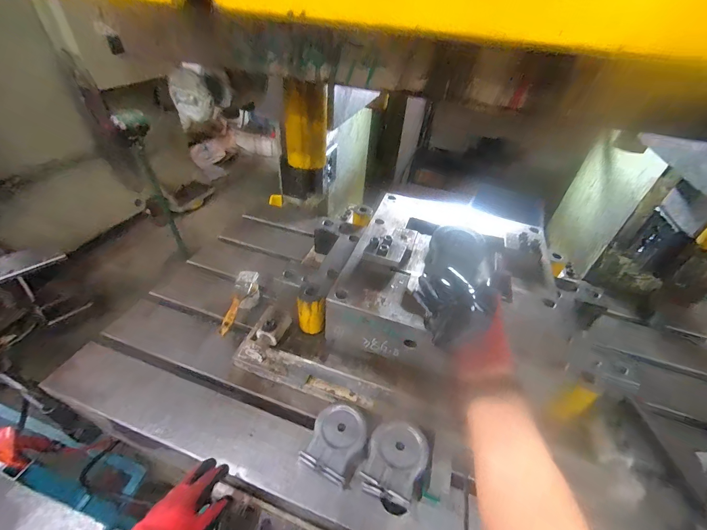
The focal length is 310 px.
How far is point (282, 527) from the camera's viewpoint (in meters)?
0.542

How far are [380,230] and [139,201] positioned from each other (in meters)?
2.429

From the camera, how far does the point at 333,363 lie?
580 mm

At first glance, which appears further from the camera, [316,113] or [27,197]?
[27,197]

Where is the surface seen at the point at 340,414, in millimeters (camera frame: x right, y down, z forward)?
(-24, 287, 589)

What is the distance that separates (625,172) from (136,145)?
2349 millimetres

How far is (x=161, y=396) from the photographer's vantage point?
24.49 inches

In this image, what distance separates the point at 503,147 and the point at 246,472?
1748mm

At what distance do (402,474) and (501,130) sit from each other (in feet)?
5.439

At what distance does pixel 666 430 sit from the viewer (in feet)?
2.167

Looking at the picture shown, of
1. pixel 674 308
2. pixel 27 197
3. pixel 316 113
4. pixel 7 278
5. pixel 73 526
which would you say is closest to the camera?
pixel 316 113

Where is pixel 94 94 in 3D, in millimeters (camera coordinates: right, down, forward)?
(-1480, -973, 1754)

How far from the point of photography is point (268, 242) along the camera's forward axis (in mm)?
964

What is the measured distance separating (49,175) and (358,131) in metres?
1.807

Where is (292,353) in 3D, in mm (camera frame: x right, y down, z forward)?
(-118, 171, 591)

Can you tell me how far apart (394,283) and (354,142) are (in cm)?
87.6

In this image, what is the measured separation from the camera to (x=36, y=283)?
70.86 inches

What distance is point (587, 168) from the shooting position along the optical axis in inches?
47.28

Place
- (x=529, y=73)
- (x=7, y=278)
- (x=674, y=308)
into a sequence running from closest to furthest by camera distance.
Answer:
(x=529, y=73) → (x=674, y=308) → (x=7, y=278)

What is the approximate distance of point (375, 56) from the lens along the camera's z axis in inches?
9.58

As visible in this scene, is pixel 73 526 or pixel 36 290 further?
pixel 36 290

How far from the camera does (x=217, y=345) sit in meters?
0.741
